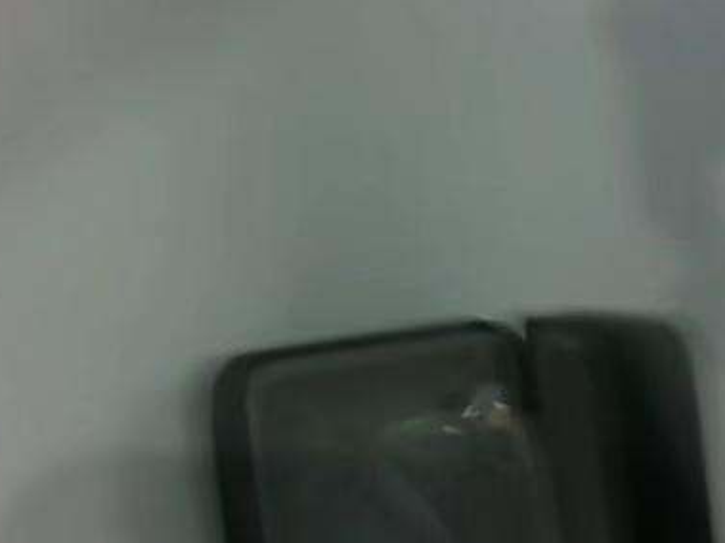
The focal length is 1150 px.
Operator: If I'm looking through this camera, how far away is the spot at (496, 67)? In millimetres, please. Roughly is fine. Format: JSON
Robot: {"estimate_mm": 276}
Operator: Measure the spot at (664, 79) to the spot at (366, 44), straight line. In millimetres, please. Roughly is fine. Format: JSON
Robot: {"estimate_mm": 89}
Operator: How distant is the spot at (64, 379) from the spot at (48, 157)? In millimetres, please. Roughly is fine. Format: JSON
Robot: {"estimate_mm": 42}
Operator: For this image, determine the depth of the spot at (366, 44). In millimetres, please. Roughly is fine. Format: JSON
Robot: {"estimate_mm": 258}
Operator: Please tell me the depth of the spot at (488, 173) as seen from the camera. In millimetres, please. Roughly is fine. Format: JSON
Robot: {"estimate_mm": 272}
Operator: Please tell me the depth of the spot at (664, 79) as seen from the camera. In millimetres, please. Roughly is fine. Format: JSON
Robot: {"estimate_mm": 304}
